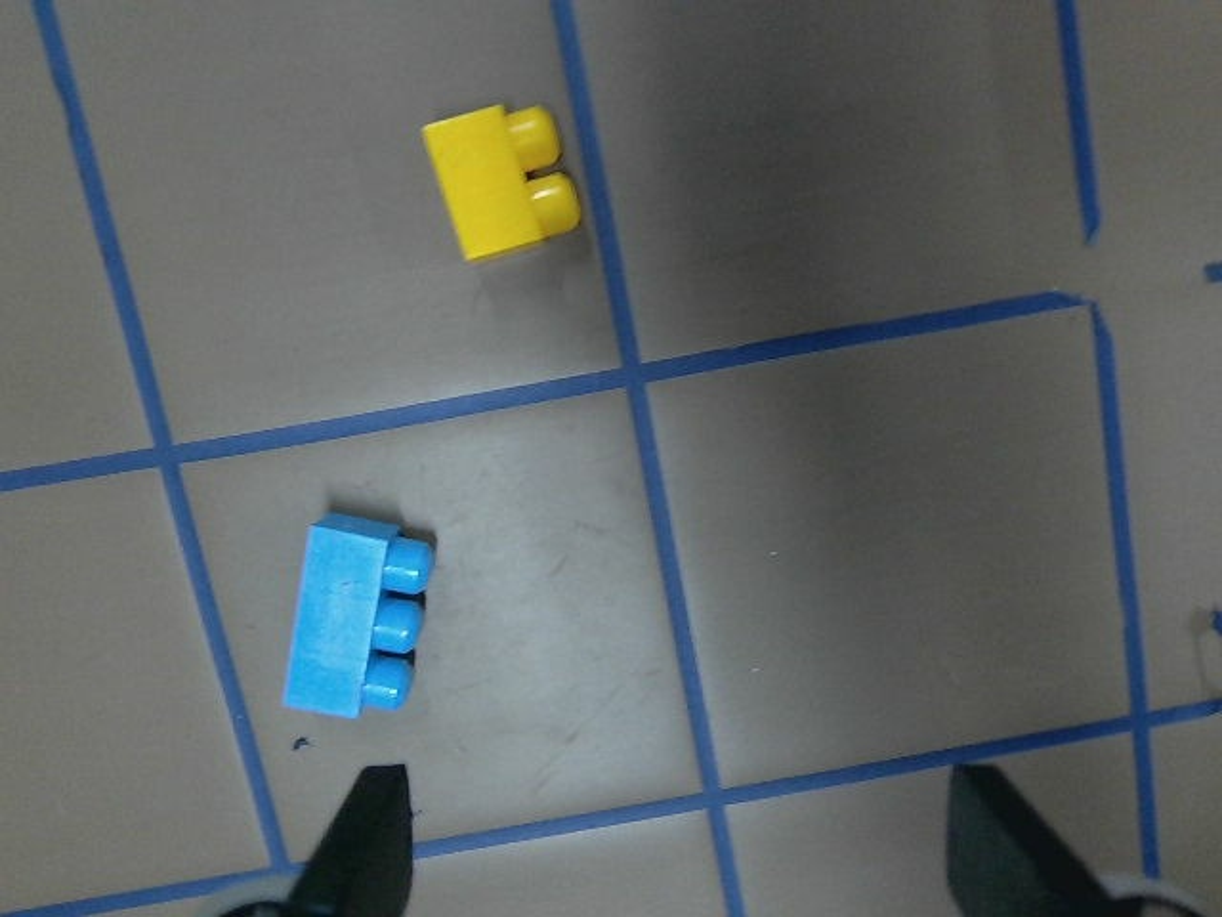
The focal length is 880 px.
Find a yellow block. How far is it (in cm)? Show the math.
Pixel: (485, 151)
Edge pixels: (482, 109), (525, 246)
Size in the image = √((525 − 482)² + (246 − 109)²) = 144 px
Real size ≈ 6.3 cm
Depth = focal length × real size / size in the image = 880 × 6.3 / 144 = 38.5 cm
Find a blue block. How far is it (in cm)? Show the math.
Pixel: (354, 635)
Edge pixels: (340, 716), (375, 522)
Size in the image = √((375 − 340)² + (716 − 522)²) = 197 px
Real size ≈ 10.0 cm
Depth = focal length × real size / size in the image = 880 × 10.0 / 197 = 44.7 cm
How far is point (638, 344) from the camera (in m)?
0.449
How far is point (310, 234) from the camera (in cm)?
43.4
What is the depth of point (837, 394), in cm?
45.6
